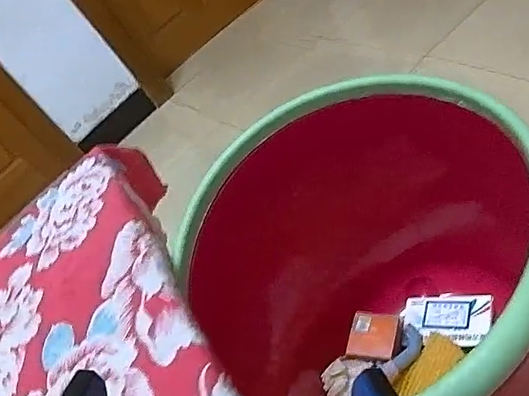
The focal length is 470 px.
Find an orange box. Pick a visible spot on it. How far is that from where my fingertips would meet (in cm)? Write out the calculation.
Where the fingertips would meet: pixel (231, 386), depth ~ 12.9 cm
Orange box: pixel (376, 331), depth ~ 41.5 cm
Ahead = object depth - fingertip depth = 41.5 - 12.9 = 28.6 cm
Right of the fingertips ~ 13.6 cm
Down from the fingertips ~ 3.2 cm
Straight-line distance = sqrt(ahead**2 + right**2 + down**2) = sqrt(28.6**2 + 13.6**2 + 3.2**2) = 31.8 cm
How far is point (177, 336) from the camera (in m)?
0.24
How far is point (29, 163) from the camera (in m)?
1.95
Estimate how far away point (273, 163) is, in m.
0.34
